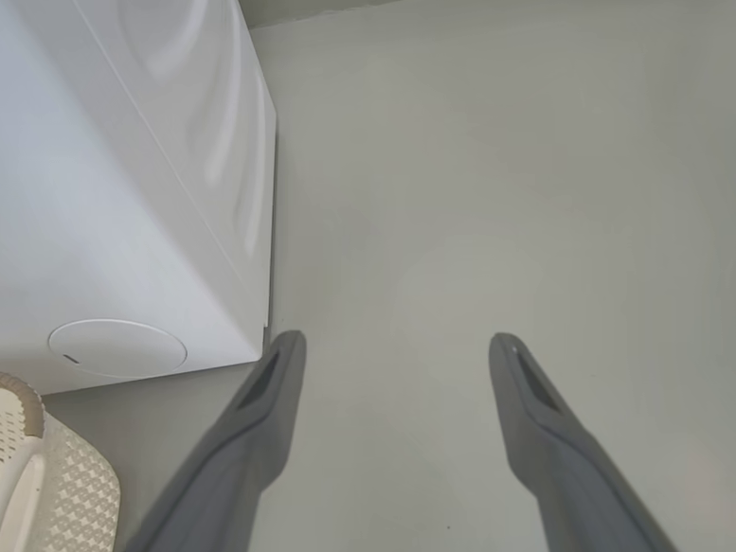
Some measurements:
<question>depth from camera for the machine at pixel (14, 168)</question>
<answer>about 26.4 cm</answer>
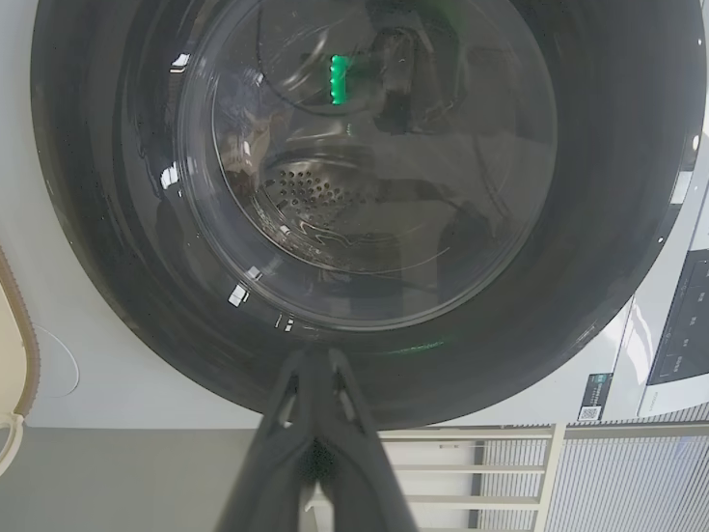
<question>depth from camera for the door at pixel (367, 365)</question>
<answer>about 43.1 cm</answer>
